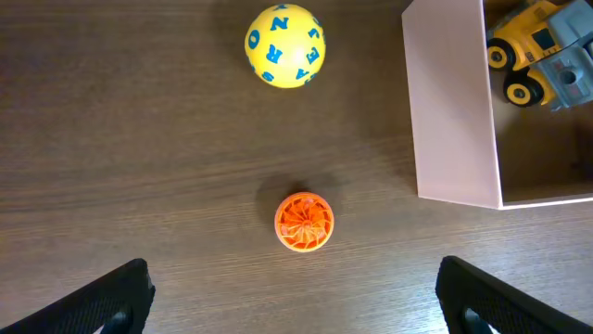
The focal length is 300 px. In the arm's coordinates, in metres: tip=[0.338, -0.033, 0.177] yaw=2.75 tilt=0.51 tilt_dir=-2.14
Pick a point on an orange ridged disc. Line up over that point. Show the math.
Orange ridged disc: pixel (303, 223)
Going straight down, the gripper lands at: (276, 215)
Offset right in the image ≈ 0.022 m
Offset up in the image ≈ -0.006 m
Image right, in the arm's axes = (cos(yaw), sin(yaw)) = (cos(2.75), sin(2.75)) = (-0.924, 0.382)
Image up, in the arm's axes = (-sin(yaw), cos(yaw)) = (-0.382, -0.924)
Move = offset right · image right + offset up · image up = 0.022 · (-0.924, 0.382) + (-0.006) · (-0.382, -0.924) = (-0.018, 0.014) m
Goal = tip + move = (0.338, -0.033) + (-0.018, 0.014) = (0.320, -0.019) m
Length of the move = √((-0.018)² + 0.014²) = 0.023 m
Lined up already (within 0.02 m)? 0.023 ≥ 0.02, so no
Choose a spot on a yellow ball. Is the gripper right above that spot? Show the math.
Yellow ball: pixel (284, 38)
Going straight down, the gripper lands at: (276, 215)
Offset right in the image ≈ 0.003 m
Offset up in the image ≈ 0.135 m
Image right, in the arm's axes = (cos(yaw), sin(yaw)) = (cos(2.75), sin(2.75)) = (-0.924, 0.382)
Image up, in the arm's axes = (-sin(yaw), cos(yaw)) = (-0.382, -0.924)
Move = offset right · image right + offset up · image up = 0.003 · (-0.924, 0.382) + 0.135 · (-0.382, -0.924) = (-0.054, -0.124) m
Goal = tip + move = (0.338, -0.033) + (-0.054, -0.124) = (0.284, -0.157) m
Length of the move = √((-0.054)² + (-0.124)²) = 0.135 m
Lined up (within 0.02 m)? 0.135 ≥ 0.02, so no
